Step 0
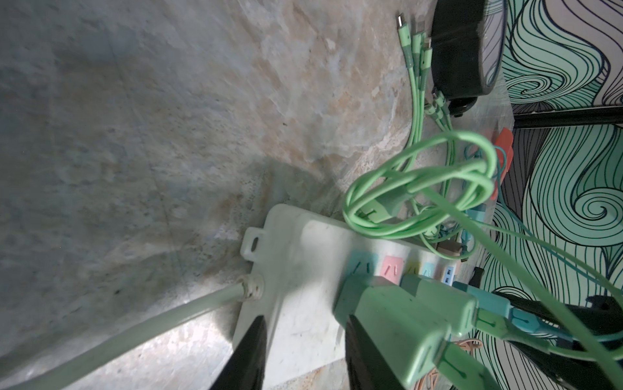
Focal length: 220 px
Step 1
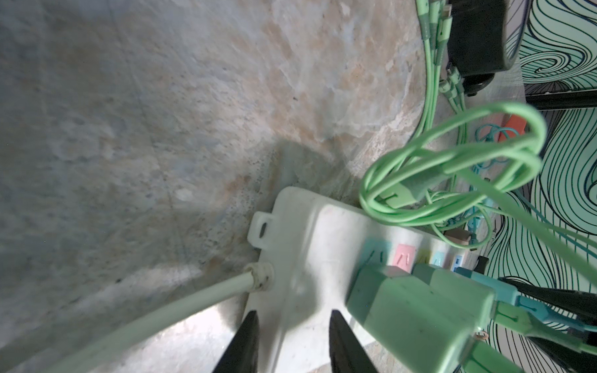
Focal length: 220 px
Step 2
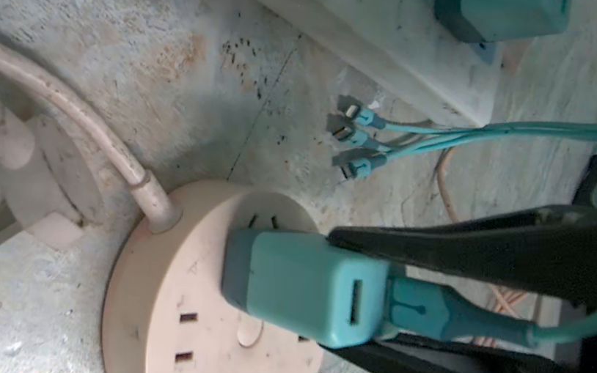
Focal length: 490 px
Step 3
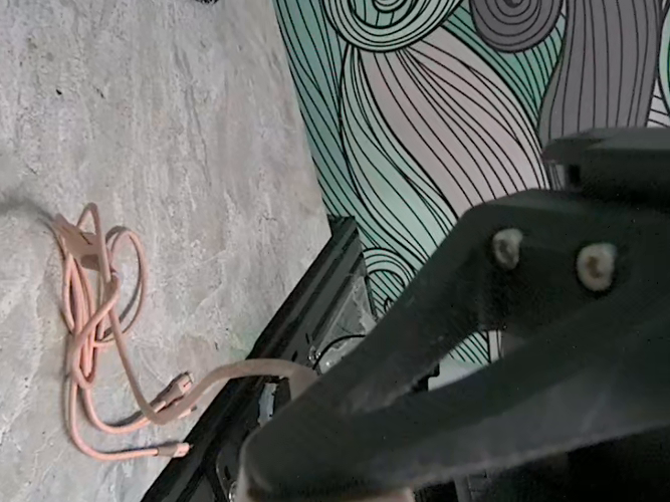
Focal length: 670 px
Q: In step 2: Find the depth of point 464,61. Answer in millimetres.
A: Around 313 mm.
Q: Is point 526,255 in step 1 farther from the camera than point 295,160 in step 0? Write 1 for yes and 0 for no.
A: 1
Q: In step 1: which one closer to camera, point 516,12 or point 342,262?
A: Point 342,262.
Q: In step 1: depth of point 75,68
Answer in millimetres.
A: Around 61 mm.
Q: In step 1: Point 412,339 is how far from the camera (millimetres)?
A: Around 89 mm.
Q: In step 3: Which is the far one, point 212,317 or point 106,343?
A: Point 212,317.
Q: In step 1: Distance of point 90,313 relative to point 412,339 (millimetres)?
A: Around 118 mm.
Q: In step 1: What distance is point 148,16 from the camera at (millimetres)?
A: Around 70 mm.
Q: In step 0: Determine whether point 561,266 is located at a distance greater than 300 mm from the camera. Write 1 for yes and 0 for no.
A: 1
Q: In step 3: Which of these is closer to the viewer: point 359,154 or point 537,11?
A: Point 537,11.
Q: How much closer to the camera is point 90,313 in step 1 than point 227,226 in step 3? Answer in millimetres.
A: 477 mm.
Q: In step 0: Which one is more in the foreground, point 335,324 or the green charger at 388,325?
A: The green charger at 388,325.
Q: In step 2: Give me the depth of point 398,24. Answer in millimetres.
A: Around 254 mm.
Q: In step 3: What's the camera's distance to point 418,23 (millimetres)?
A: Around 727 mm.
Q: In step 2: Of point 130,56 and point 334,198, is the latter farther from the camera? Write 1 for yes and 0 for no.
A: 1
